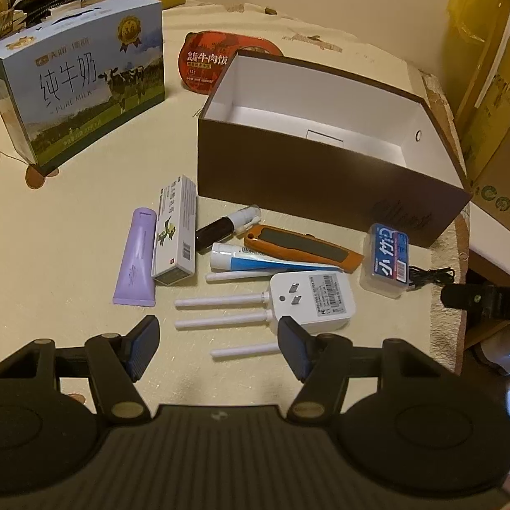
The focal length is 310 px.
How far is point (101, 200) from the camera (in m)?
0.394
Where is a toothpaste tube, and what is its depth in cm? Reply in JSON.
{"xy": [261, 263], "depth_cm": 31.9}
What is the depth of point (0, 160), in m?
0.438
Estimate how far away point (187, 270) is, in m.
0.306
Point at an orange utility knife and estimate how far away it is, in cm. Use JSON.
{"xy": [302, 248], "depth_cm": 34.6}
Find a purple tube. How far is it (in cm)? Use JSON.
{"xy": [137, 261], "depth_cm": 32.7}
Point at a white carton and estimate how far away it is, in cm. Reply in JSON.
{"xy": [176, 232], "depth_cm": 32.0}
